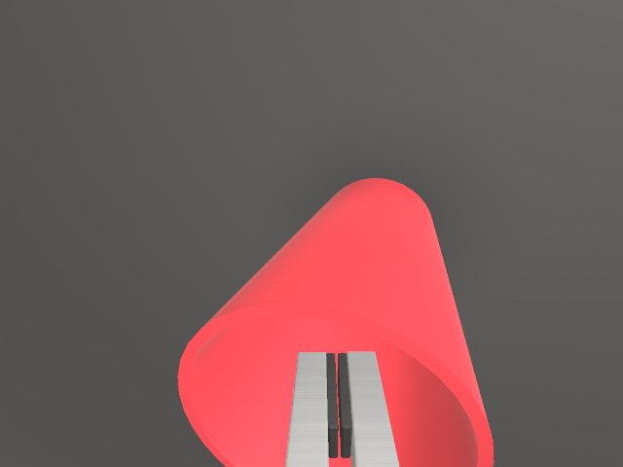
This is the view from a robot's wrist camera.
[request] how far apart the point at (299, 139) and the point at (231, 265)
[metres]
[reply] 0.087 metres
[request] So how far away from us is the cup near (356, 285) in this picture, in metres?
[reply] 0.082 metres
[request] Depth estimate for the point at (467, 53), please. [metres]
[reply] 0.143 metres
